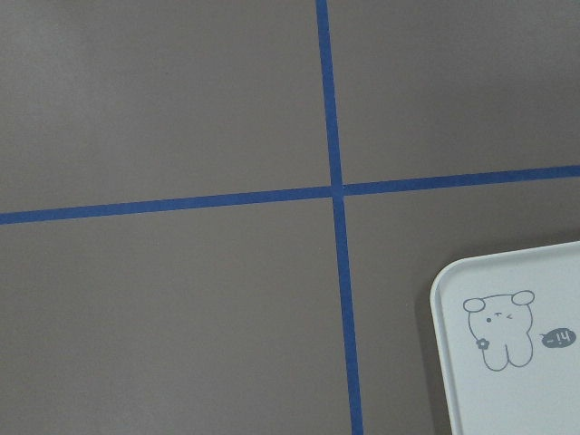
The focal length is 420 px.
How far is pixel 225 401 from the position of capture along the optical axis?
365mm

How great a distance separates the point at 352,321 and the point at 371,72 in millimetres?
218

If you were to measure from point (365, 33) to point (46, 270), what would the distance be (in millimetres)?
354

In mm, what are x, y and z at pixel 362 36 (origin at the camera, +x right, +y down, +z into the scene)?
(64, -162, 372)

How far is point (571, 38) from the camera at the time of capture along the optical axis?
363 millimetres

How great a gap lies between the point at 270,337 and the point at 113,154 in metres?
0.21

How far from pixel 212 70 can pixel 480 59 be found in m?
0.24

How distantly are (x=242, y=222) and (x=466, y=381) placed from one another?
23.3cm

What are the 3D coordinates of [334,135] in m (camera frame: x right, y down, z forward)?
(0.039, -0.074, 0.370)

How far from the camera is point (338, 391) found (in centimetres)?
36.1

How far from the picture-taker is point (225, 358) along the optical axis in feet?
1.20

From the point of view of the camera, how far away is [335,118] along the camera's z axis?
1.215 feet

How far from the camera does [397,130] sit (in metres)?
0.37

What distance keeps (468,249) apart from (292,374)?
0.609 ft

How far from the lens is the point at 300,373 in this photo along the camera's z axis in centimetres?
36.3

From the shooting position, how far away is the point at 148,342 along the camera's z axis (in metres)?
0.37

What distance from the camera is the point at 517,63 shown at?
1.196 ft

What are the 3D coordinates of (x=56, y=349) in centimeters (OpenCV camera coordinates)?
(-20.8, 11.5, 37.3)
